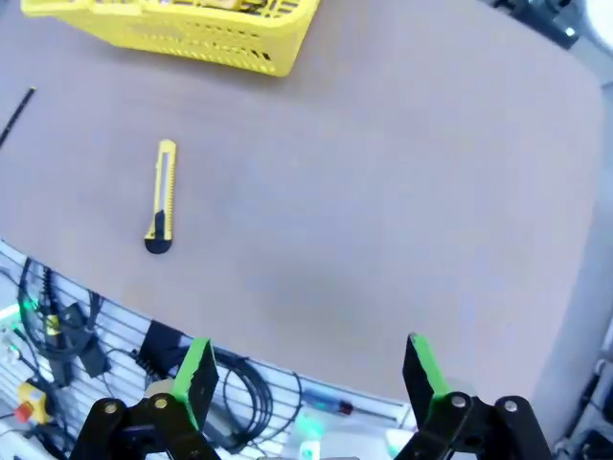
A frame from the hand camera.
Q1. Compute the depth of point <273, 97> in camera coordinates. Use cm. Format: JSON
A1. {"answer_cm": 41.2}

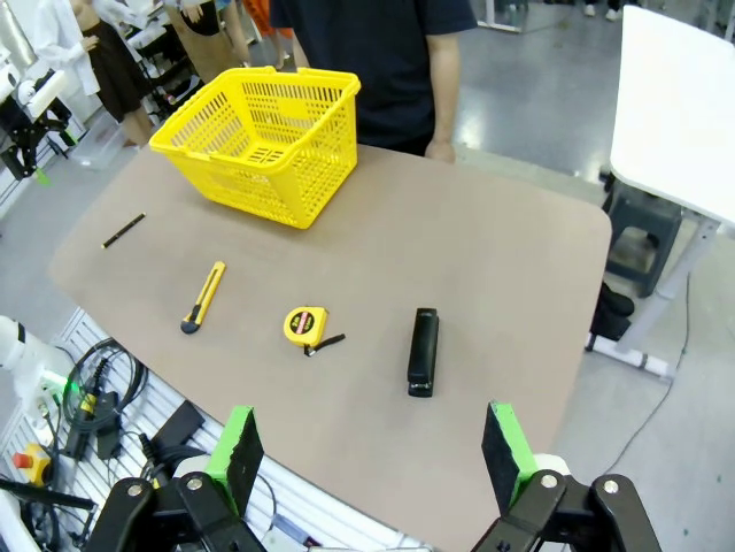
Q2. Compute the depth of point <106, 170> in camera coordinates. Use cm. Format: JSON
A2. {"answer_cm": 267.9}

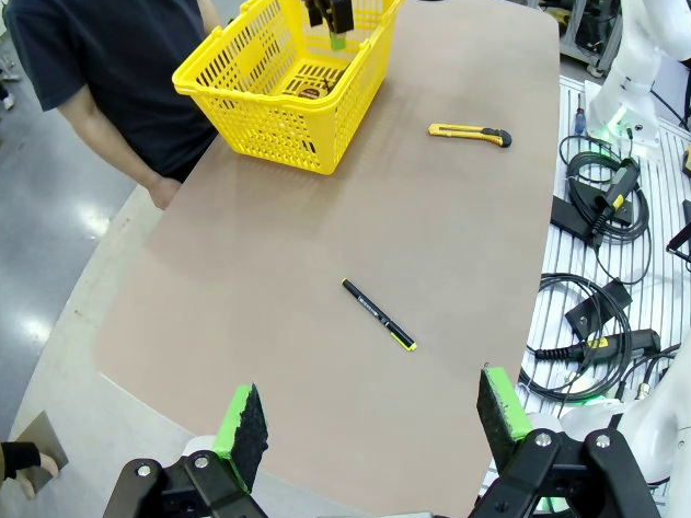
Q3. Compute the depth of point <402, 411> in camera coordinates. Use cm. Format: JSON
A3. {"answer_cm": 46.3}

